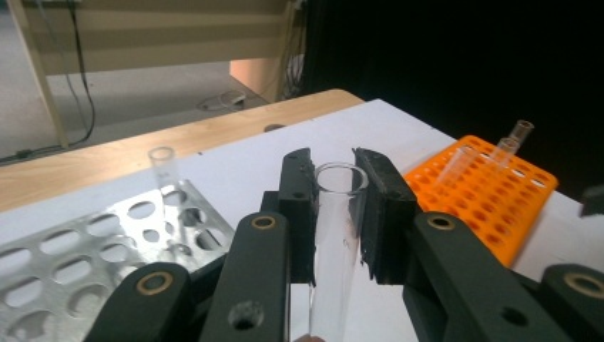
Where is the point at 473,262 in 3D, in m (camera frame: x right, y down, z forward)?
(0.034, 0.018, 0.060)

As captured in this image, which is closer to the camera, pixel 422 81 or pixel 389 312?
pixel 389 312

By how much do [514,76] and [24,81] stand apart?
2435mm

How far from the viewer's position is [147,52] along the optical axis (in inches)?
54.46

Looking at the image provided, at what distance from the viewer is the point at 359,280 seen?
282mm

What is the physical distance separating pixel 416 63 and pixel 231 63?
1.496 metres

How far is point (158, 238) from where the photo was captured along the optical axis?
193 mm

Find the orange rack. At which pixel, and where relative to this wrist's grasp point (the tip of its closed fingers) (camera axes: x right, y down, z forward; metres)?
[483, 193], offset (0.191, 0.022, 0.227)

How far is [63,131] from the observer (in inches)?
54.68

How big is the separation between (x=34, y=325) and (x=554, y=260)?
0.458m

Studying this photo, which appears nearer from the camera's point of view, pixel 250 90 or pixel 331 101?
pixel 331 101

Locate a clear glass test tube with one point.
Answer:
(332, 241)

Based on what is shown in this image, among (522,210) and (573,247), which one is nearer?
(522,210)

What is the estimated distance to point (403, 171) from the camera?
0.435m

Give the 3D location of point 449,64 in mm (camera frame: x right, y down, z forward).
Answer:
(512, -368, 1065)

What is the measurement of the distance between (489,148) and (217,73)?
7.246 ft

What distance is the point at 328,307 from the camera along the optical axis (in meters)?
0.097

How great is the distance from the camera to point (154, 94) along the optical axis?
6.254 feet

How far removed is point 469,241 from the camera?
0.067m

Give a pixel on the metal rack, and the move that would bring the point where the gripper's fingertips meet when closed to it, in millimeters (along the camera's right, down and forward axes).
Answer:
(70, 250), offset (-143, 44, 65)
